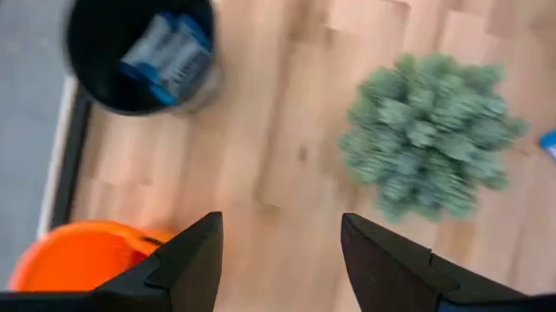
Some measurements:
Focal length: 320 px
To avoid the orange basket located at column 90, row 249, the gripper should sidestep right.
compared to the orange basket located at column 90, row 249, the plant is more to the right in this shot.
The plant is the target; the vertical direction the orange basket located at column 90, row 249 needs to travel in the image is up.
